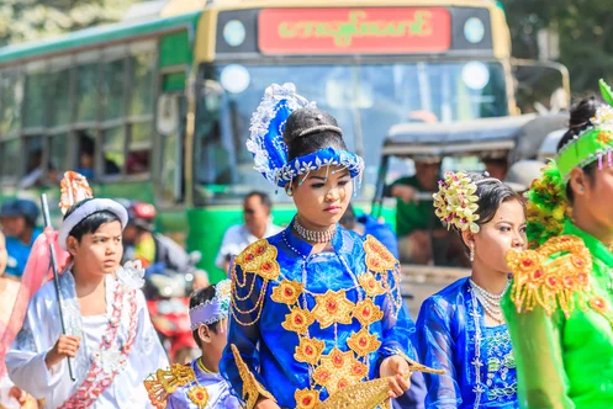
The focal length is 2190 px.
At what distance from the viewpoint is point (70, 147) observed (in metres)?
24.1

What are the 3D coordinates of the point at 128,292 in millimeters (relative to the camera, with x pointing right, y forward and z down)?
(-832, 10241, 413)

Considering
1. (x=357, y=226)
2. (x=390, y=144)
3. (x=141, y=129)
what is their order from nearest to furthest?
(x=357, y=226)
(x=390, y=144)
(x=141, y=129)

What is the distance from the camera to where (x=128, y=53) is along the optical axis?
2227cm

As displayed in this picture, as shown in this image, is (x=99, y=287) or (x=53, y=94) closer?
(x=99, y=287)

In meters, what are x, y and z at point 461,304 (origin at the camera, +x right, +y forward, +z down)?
(0.59, 8.26, 0.38)

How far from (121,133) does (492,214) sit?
1439cm

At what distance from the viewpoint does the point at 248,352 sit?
7.60 m

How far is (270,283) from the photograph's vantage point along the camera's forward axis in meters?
7.59

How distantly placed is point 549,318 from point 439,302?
7.13ft

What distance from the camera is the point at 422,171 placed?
671 inches

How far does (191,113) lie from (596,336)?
1332 cm

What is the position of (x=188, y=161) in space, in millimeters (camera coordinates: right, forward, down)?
(-1059, 19556, -381)

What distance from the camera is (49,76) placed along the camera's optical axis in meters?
25.2

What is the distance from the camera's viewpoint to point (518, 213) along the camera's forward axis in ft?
27.4

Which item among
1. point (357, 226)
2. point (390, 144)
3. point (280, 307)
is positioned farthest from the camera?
point (390, 144)

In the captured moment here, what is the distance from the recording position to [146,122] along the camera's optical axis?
71.2 feet

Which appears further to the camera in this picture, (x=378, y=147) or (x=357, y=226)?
(x=378, y=147)

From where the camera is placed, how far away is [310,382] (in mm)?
7505

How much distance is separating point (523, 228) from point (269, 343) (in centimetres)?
135

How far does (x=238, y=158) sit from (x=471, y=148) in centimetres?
378

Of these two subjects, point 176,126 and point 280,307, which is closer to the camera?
point 280,307

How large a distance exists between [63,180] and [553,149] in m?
4.12
